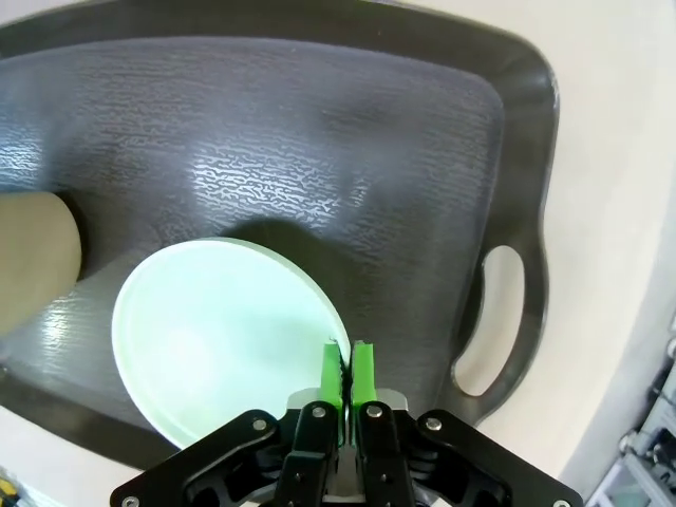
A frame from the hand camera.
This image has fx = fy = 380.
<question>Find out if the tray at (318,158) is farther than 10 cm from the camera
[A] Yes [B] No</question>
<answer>A</answer>
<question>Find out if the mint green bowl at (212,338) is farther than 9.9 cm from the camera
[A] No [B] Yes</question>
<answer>B</answer>
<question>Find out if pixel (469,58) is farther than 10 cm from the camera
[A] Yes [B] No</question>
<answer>A</answer>
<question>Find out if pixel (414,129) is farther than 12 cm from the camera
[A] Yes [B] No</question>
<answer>A</answer>
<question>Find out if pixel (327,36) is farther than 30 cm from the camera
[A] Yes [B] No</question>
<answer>B</answer>
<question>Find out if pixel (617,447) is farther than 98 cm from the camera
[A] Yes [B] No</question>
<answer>A</answer>
